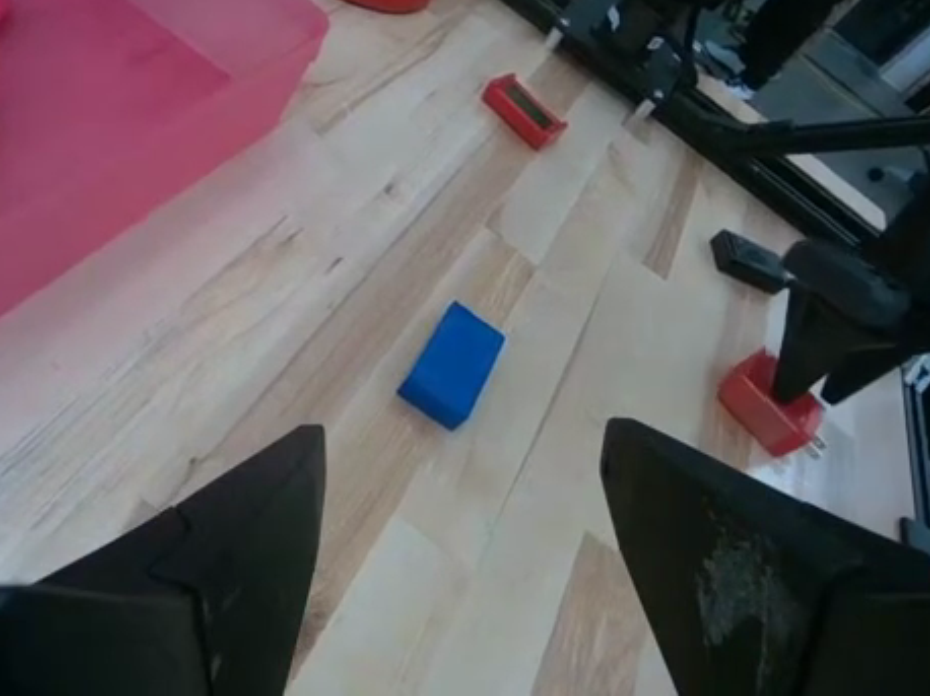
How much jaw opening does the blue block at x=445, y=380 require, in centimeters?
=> 3.5 centimeters, roughly.
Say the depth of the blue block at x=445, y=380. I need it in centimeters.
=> Approximately 32.3 centimeters.
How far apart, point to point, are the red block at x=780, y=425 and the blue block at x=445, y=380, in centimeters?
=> roughly 24.3 centimeters
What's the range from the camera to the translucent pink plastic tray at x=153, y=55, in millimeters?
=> It's about 380 millimeters away.
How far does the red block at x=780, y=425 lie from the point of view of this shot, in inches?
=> The red block at x=780, y=425 sits about 16.5 inches away.
